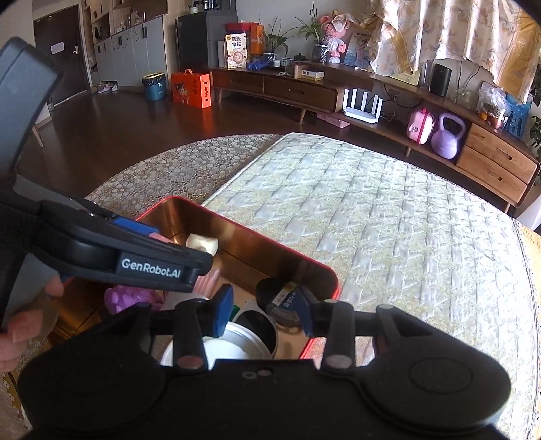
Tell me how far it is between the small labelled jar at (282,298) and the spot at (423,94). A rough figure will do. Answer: 151 cm
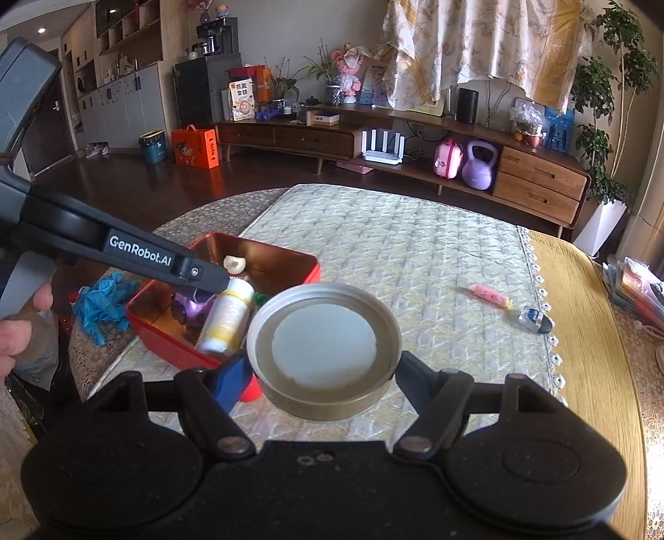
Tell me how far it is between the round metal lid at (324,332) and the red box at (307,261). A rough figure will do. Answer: 25 cm
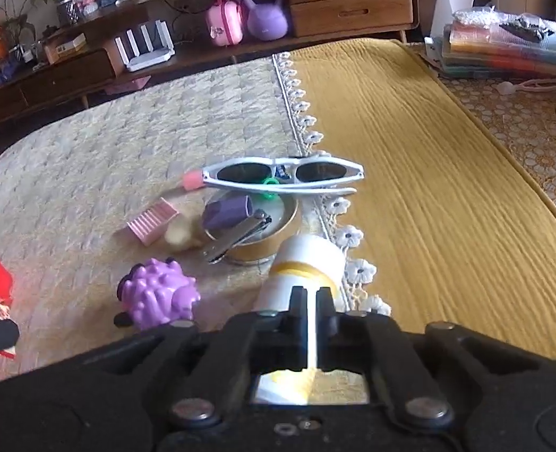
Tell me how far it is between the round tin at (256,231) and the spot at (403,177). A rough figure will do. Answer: 14 cm
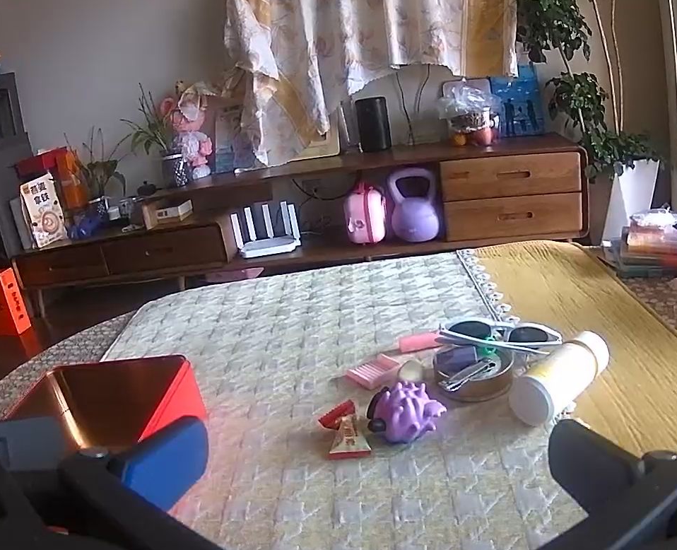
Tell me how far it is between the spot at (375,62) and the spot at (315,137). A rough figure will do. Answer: 37 cm
